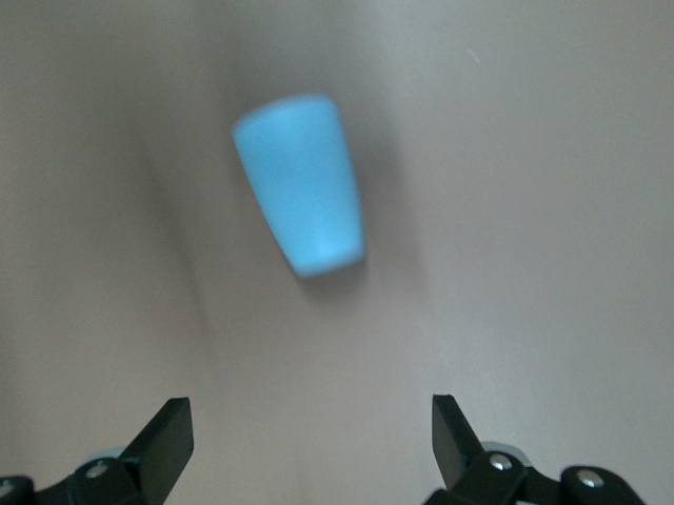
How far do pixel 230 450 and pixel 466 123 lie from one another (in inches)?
12.62

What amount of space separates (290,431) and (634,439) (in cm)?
25.4

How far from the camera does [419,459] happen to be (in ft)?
1.021

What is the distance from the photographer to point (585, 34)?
0.955 ft

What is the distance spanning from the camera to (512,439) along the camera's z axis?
11.87 inches

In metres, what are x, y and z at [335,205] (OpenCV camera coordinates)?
(-0.003, -0.032, 0.267)

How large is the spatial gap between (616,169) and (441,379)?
0.199 metres

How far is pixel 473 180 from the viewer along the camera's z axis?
30.5 cm

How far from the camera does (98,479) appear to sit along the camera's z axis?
0.099 m

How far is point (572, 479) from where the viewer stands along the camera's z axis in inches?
3.77

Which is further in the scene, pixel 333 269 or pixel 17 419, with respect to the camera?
pixel 17 419

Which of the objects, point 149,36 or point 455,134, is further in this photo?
point 149,36

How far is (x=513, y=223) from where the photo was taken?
0.301 m

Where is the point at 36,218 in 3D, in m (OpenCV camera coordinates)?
(-0.269, -0.032, 0.358)

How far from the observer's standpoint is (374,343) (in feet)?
1.036

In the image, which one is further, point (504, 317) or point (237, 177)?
point (237, 177)

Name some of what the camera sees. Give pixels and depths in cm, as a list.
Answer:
- cup [301, 184]: 25.8 cm

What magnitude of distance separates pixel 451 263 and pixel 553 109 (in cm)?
13.5
